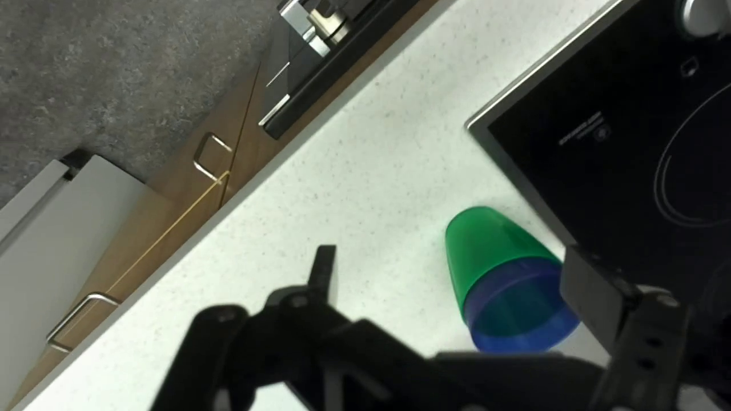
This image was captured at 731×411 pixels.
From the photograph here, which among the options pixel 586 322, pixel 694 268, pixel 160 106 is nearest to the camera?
pixel 586 322

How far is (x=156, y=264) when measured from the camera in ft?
1.520

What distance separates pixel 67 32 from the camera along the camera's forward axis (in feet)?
3.289

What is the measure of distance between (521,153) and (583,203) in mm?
80

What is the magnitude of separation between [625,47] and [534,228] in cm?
15.1

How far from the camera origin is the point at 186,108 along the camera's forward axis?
1.134 meters

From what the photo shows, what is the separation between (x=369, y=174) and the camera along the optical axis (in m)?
0.305

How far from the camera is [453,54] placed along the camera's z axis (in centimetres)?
26.7

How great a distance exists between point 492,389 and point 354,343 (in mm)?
30

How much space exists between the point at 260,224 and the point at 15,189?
4.134ft

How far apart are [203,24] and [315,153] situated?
92.4 centimetres

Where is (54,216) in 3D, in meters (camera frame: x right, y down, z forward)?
(-0.697, 0.023, 0.934)

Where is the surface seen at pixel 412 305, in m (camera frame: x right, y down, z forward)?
(0.041, 0.092, 0.389)

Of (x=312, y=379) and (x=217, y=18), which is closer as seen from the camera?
(x=312, y=379)

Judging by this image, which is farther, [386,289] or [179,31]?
[179,31]

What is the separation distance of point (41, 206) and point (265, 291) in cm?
86.9

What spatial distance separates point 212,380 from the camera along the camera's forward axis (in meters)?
0.086

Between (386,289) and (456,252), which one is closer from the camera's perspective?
(456,252)

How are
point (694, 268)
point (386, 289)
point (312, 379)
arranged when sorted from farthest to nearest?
point (694, 268), point (386, 289), point (312, 379)

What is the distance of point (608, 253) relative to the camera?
1.244 feet

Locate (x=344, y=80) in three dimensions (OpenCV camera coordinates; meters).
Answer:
(-0.021, -0.116, 0.385)

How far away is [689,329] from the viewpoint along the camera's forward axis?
10.2 cm

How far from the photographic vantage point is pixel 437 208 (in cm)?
33.3
